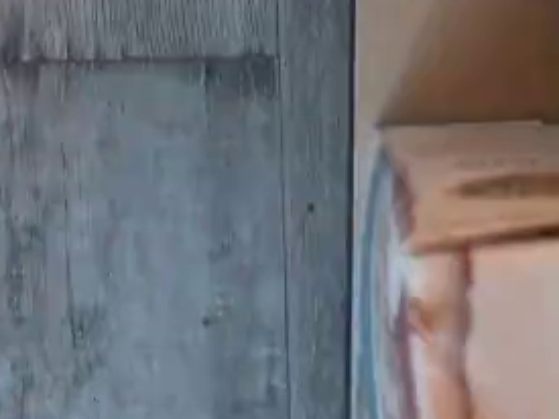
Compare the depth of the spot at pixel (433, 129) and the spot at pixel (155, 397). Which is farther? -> The spot at pixel (155, 397).
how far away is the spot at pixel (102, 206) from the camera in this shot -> Approx. 38.0 cm.
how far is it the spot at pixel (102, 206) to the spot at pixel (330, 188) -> Approx. 6.9 cm.
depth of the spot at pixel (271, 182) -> Approx. 37.6 cm.
